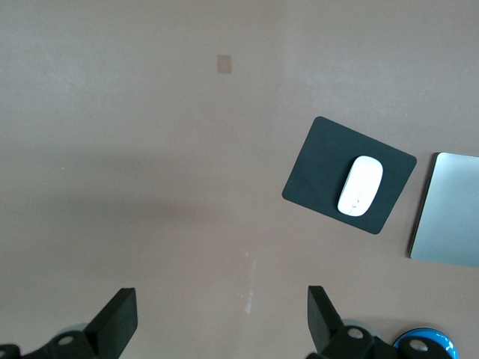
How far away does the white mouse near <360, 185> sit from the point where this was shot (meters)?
0.51 meters.

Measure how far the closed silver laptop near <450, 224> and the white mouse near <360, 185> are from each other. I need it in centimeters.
20 centimeters.

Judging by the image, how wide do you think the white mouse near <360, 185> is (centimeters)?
6 centimeters.

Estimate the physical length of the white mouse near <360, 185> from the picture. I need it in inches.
4 inches.

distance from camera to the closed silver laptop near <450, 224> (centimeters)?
54 centimeters.

